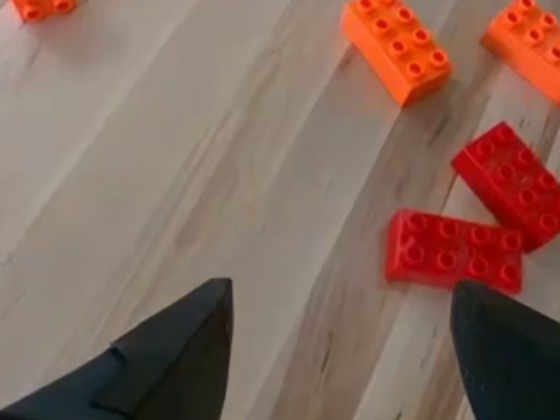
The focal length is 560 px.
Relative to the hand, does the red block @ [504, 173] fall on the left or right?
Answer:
right
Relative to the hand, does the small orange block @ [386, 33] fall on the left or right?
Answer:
right
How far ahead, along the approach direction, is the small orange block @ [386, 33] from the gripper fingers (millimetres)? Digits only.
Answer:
226
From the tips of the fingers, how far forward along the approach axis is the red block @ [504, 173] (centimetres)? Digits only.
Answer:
18.1
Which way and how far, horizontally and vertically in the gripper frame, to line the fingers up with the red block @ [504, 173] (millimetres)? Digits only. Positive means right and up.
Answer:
[95, -24]
